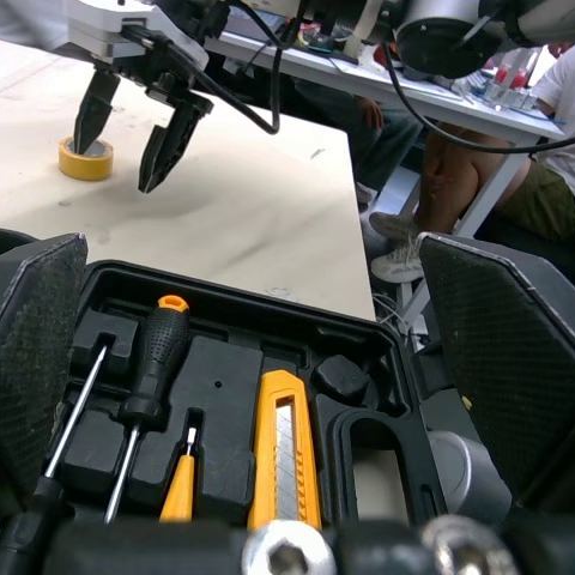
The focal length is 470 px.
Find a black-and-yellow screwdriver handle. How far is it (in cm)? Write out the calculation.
Location: (164, 332)
Edge pixels: (138, 355), (176, 366)
Apparent span = √((176 - 138)² + (366 - 355)²) = 40 px
True span ≈ 1.9 cm
Distance = focal length × true span / apparent span = 470 × 1.9 / 40 = 22.3 cm
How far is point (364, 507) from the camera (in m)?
0.22
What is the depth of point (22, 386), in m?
0.07
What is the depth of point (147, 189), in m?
0.39
